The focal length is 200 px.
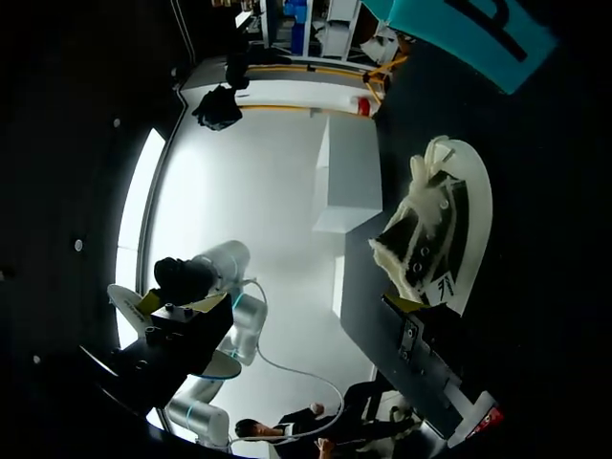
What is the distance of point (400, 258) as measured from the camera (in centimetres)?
17.8

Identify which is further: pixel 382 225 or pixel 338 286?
pixel 338 286

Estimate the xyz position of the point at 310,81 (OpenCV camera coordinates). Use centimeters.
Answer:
(3.7, -154.6, 174.6)

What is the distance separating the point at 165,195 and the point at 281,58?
1840 mm

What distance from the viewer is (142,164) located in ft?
4.539

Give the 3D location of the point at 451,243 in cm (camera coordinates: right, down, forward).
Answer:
(14.7, 1.6, 16.6)

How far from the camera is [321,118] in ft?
6.260

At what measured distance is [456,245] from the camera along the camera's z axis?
0.537 feet

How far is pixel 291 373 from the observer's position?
4.664 ft

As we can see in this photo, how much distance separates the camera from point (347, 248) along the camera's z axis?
781mm

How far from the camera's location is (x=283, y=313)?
5.154ft

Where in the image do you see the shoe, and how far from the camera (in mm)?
(435, 240), 171 mm

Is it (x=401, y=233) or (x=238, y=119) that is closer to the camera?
(x=401, y=233)

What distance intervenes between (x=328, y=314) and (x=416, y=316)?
5.505 feet

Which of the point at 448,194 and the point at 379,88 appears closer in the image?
the point at 448,194

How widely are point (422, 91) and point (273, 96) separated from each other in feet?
7.168

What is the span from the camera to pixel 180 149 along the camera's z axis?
1843 millimetres

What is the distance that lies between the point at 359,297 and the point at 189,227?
5.499ft
